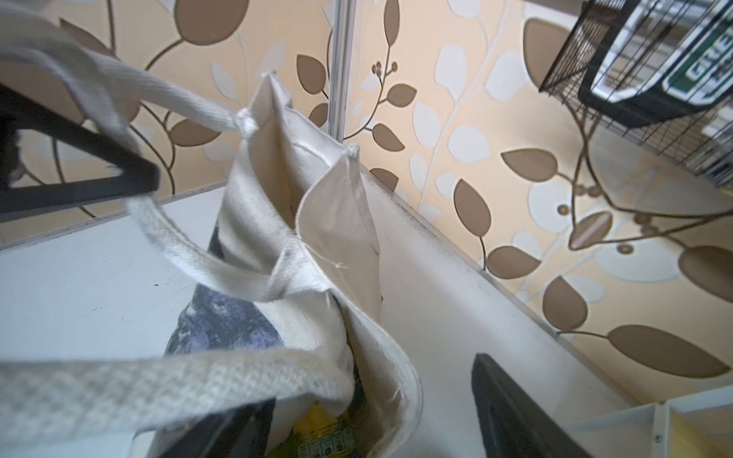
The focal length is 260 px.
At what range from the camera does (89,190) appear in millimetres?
131

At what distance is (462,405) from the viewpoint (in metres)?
0.351

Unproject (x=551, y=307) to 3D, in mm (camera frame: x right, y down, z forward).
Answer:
(322, 147, 472)

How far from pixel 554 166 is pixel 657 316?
0.798 feet

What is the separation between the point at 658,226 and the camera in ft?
1.081

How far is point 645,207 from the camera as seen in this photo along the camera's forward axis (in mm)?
333

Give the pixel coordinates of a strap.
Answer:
(166, 388)

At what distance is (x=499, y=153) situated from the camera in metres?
0.443

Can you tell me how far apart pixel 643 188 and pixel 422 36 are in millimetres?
403

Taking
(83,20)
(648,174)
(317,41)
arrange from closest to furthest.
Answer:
(648,174)
(83,20)
(317,41)

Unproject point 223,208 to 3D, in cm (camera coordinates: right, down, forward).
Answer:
(-10.5, -0.9, 17.7)

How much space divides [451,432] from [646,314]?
1.068ft

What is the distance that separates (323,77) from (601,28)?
1.871ft

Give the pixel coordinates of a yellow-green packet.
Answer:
[317,434]

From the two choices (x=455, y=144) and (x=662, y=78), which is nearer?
(x=662, y=78)

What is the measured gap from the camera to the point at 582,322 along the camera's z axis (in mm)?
440

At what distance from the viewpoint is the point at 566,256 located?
16.61 inches

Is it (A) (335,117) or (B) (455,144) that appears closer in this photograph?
(B) (455,144)

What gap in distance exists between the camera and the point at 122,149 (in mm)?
139
